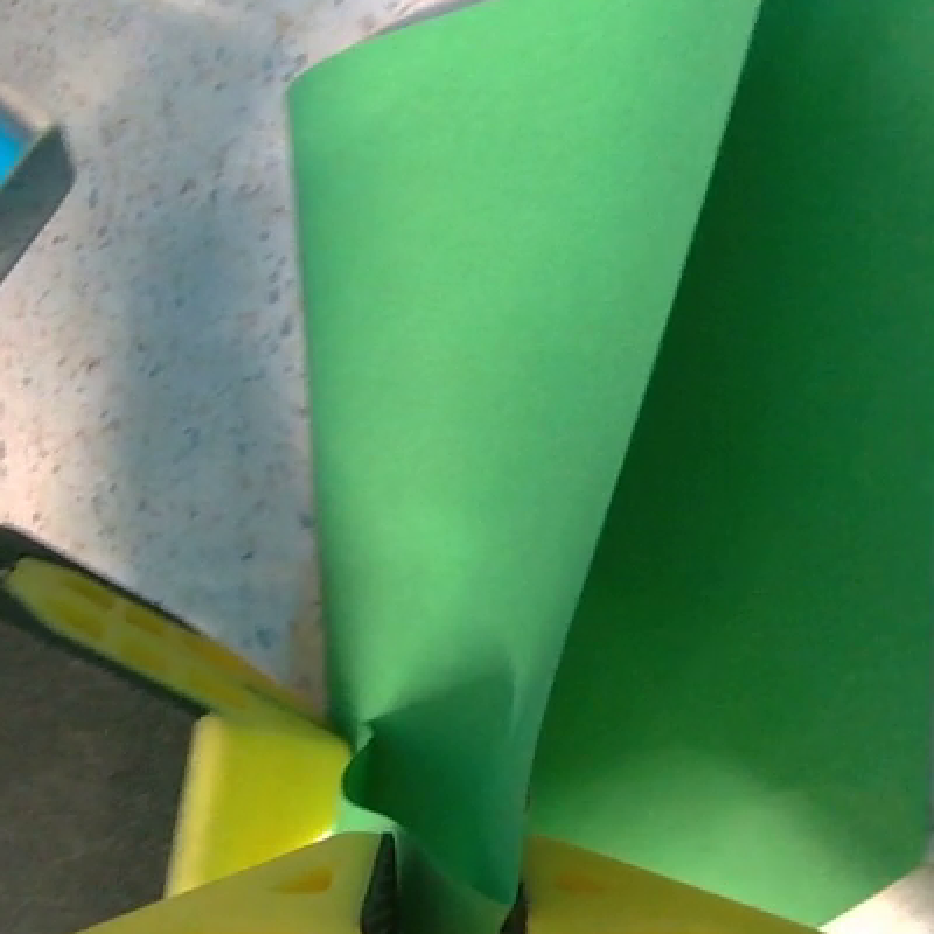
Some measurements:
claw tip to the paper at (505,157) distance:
94 mm
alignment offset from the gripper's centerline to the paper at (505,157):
9 mm right, then 64 mm up
